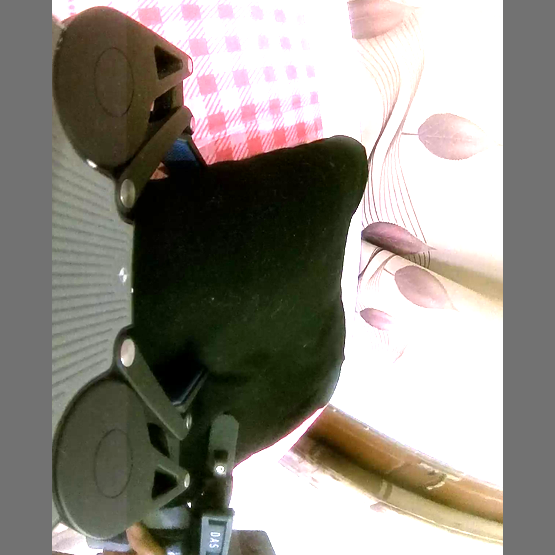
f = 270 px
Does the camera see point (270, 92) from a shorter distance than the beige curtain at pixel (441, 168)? Yes.
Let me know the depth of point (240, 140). 167 mm.
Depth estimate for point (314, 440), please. 1123 mm.
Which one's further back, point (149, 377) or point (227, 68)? Point (227, 68).
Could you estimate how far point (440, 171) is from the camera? 244 mm.
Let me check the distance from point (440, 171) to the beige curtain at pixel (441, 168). 4 mm.
